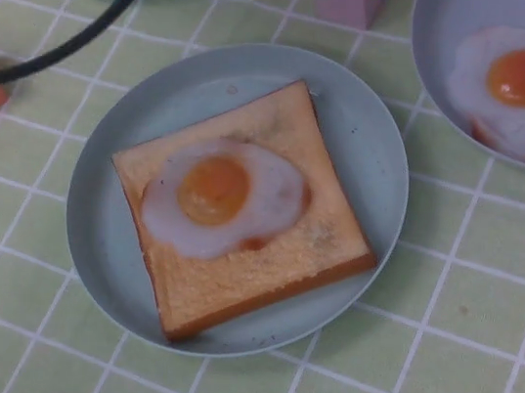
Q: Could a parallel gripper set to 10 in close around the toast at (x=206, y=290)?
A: yes
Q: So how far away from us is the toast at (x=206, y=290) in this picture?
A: 17.8 in
